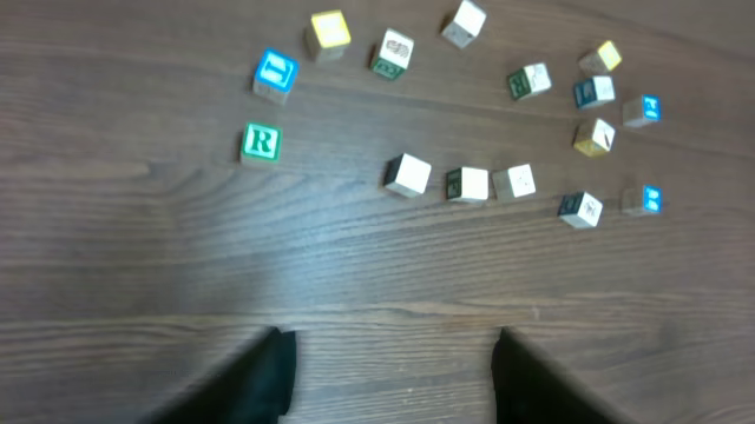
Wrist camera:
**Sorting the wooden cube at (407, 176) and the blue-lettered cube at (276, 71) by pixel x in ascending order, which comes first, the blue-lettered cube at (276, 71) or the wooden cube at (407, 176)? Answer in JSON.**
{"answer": "the blue-lettered cube"}

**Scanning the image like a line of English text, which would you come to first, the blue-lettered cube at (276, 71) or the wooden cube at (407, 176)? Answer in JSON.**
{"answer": "the blue-lettered cube"}

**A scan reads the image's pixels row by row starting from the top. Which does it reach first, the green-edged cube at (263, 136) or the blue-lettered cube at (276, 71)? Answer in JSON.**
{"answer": "the blue-lettered cube"}

